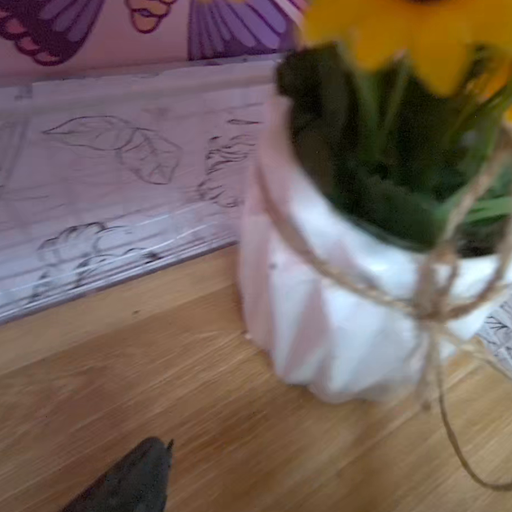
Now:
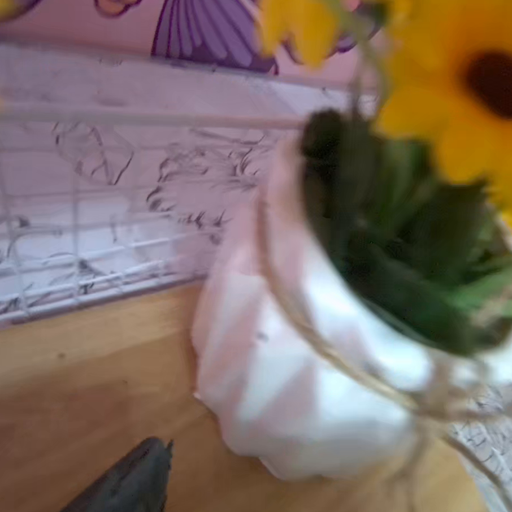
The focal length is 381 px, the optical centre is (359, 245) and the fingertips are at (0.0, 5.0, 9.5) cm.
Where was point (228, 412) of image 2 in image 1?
[271, 346]
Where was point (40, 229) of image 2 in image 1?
[115, 229]
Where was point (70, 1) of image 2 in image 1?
[112, 28]
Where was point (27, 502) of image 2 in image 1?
[123, 423]
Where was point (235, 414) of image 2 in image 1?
[276, 346]
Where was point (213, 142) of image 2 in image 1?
[250, 129]
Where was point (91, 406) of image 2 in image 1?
[163, 350]
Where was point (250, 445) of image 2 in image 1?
[294, 373]
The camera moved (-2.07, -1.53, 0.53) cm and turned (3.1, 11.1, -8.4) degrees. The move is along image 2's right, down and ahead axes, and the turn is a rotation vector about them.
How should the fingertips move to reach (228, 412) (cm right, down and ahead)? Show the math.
Match in image 1: (271, 346)
Lens distortion: small
With the camera's turn undone = (271, 346) rotated by (-3.1, -11.1, 8.4) degrees = (169, 356)
Shift in x = 169 - 228 = -59 px
Pixels from centre = 169 - 359 = -190 px
Depth = (focal length * move right - pixels from centre * move ahead) / shift = (381 * (-2.07) - (-190) * 0.53) / (-59) = (-788.67 - (-100.7)) / (-59) = -687.97 / (-59) = 11.7 cm
Right of the camera ≈ -4.0 cm
Down from the camera ≈ 4.8 cm
From the fingertips = (right, down, depth) - fingertips = (-4.0, 4.8, 11.7) - (0.0, 5.0, 9.5) = (-4.0, -0.2, 2.2) cm
Would closing now pinch that exact spot? no
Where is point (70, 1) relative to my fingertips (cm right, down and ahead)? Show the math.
Match in image 1: (112, 28)
Lens distortion: small, but non-square pixels can throw off triangulation
Depth ≈ 21.2 cm
Right of the camera ≈ -16.1 cm
Down from the camera ≈ -12.8 cm
From the fingertips = (right, down, depth) - fingertips = (-16.1, -12.8, 21.2) - (0.0, 5.0, 9.5) = (-16.1, -17.8, 11.7) cm
Would closing now pinch that exact spot? no
